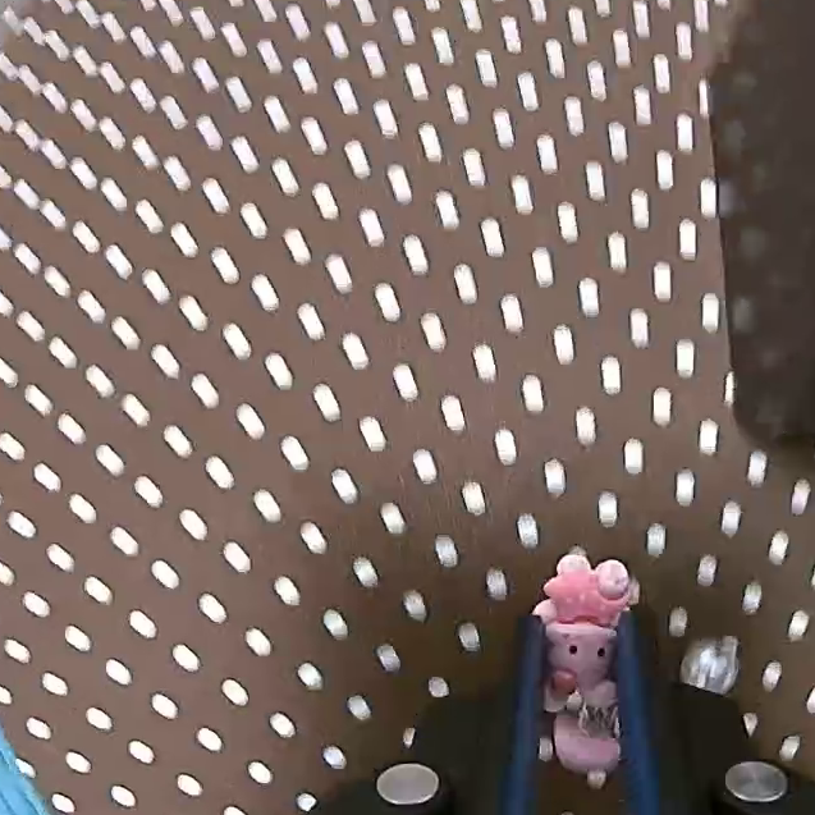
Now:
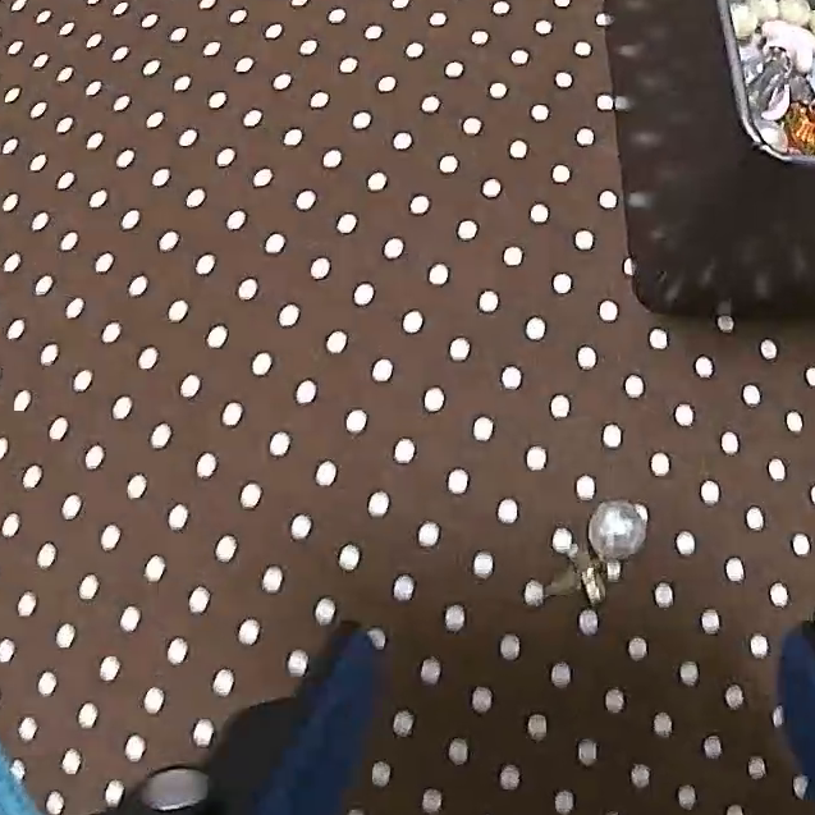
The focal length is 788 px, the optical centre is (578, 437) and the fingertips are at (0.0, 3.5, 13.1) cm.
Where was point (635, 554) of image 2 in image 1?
[727, 689]
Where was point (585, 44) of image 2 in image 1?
[686, 117]
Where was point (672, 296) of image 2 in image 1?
[775, 431]
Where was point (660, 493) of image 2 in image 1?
[750, 628]
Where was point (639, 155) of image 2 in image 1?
[746, 262]
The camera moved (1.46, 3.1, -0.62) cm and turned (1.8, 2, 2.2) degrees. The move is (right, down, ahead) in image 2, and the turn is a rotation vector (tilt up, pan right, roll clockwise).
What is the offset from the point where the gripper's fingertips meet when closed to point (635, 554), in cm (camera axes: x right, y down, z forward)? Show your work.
Match in image 1: (727, 689)
Lens distortion: small
With the camera's turn undone = (727, 689) rotated by (-1.8, -2, -2.2) degrees = (710, 709)
Shift in y = 709 − 554 = 155 px
Pixels from centre = 709 − 437 = 272 px
Depth = (focal length × move down − pixels from centre × move ahead) / shift = (788 × 3.1 − 272 × (-0.62)) / 155 = (2442.8 − (-168.64)) / 155 = 2611.44 / 155 = 16.8 cm
Right of the camera = (x − centre x) × depth / focal length = (635 − 578) × 16.8 / 788 = 1.2 cm
Down from the camera = (y − centre y) × depth / focal length = (554 − 437) × 16.8 / 788 = 2.5 cm
From the fingertips = (right, down, depth) − fingertips = (1.2, 2.5, 16.8) − (0.0, 3.5, 13.1) = (1.2, -1.0, 3.7) cm
Between the fingers? no
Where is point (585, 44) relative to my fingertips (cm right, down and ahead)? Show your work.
Match in image 1: (686, 117)
Lens distortion: too large to triangulate
Depth ≈ 18.2 cm
Right of the camera ≈ 0.2 cm
Down from the camera ≈ -10.0 cm
From the fingertips = (right, down, depth) − fingertips = (0.2, -10.0, 18.2) − (0.0, 3.5, 13.1) = (0.2, -13.5, 5.1) cm
Between the fingers? no
